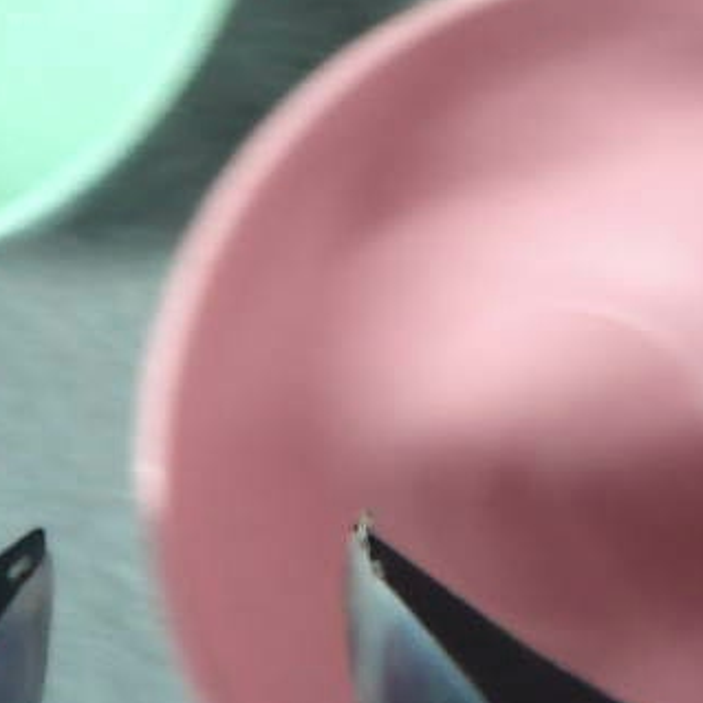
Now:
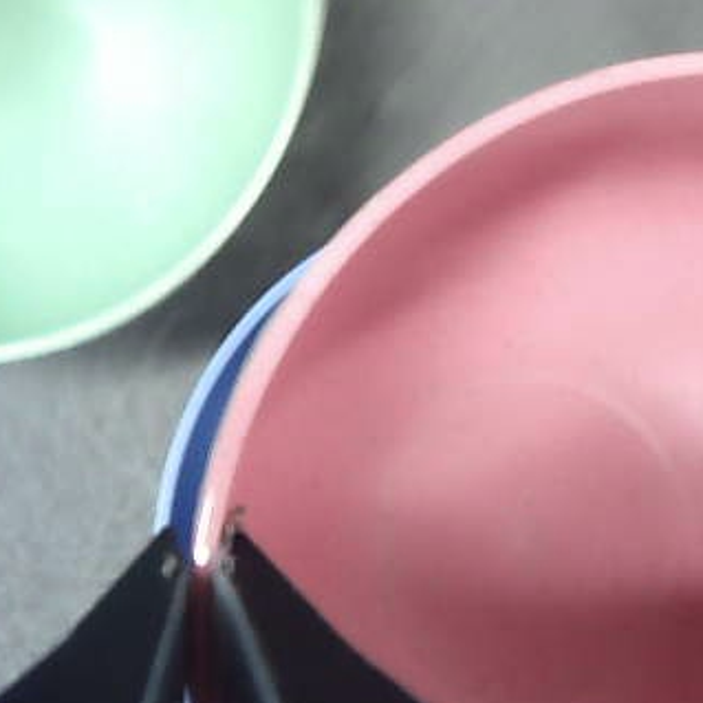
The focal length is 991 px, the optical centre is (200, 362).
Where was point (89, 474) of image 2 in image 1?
[116, 382]
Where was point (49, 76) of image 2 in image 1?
out of view
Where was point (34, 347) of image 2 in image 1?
out of view
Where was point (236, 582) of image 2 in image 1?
on the gripper
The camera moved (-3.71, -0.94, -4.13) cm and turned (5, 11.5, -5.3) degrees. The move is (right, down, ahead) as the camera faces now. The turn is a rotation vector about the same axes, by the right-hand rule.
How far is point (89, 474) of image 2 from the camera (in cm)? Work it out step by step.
Match in image 1: (116, 382)
Lens distortion: small
Without the rotation = (116, 382) rotated by (-5, -11.5, 5.3) degrees = (-97, 454)
Disparity in x = -97 - 89 = -186 px
Pixels from centre = -97 - 200 = -297 px
Depth = (focal length * move right - pixels from centre * move ahead) / disparity = (991 * (-3.71) - (-297) * (-4.13)) / (-186) = (-3676.61 - 1226.61) / (-186) = -4903.22 / (-186) = 26.4 cm
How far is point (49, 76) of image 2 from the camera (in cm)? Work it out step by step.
Match in image 1: out of view, so can't triangulate
Depth by eye ≈ 26.6 cm
